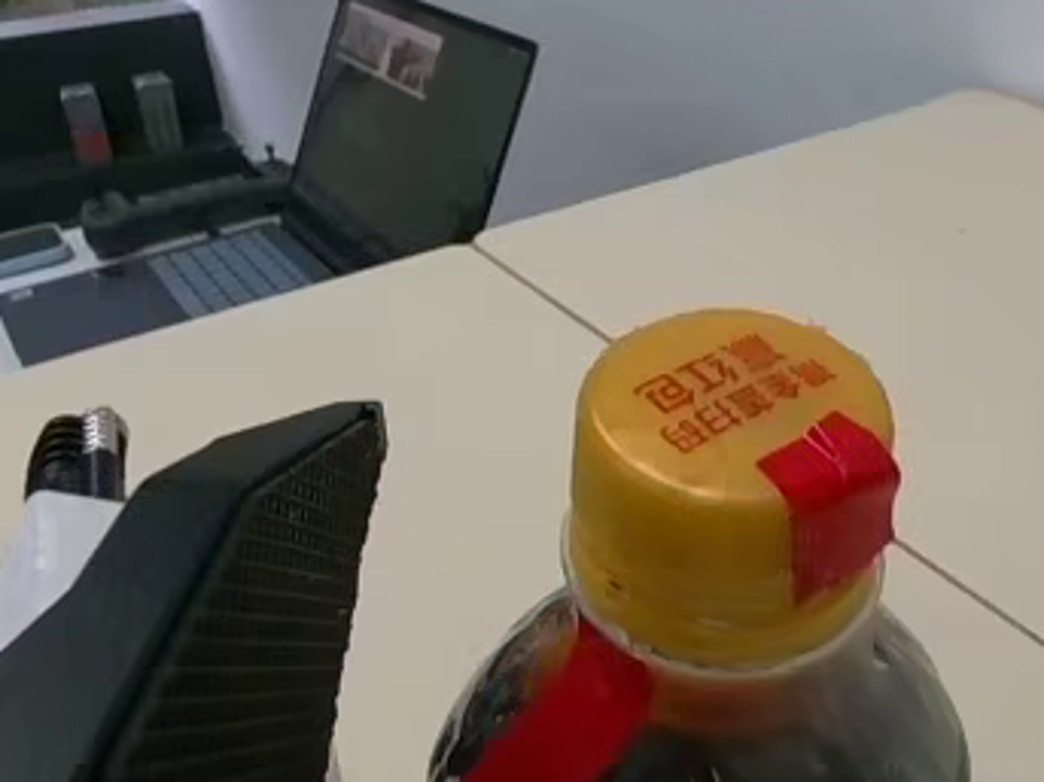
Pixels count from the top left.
<question>If the image is covered over from the bottom upward, is the yellow cap @ x=710, y=409 hidden before the bottle @ x=701, y=768?</question>
<answer>no</answer>
<question>If you scatter-plot the objects' pixel coordinates on matplotlib's default y-up axes without inverting them, which of the bottle @ x=701, y=768 or the yellow cap @ x=710, y=409 is plotted lower?</question>
<answer>the yellow cap</answer>
<question>Want the yellow cap @ x=710, y=409 closer to the image centre? Push it from which side, right or left?</question>
<answer>right</answer>
<question>Would panning the wrist camera slightly right bring the yellow cap @ x=710, y=409 nearer the image centre?</question>
<answer>yes</answer>
